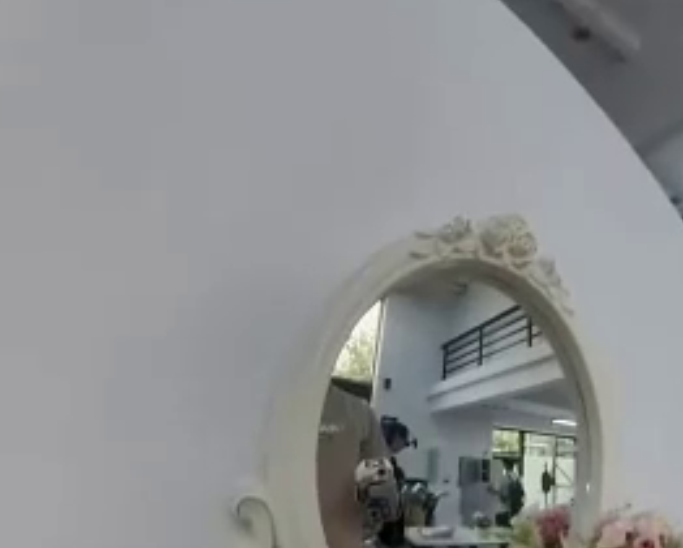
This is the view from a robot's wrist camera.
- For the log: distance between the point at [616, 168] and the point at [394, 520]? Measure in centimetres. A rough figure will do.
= 102
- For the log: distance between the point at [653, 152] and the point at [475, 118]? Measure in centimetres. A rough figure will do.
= 422
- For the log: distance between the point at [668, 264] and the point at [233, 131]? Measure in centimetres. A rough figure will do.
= 104
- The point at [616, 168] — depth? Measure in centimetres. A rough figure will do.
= 91
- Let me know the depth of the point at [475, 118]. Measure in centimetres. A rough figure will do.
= 73
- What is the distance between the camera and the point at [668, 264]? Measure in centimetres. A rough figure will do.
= 85
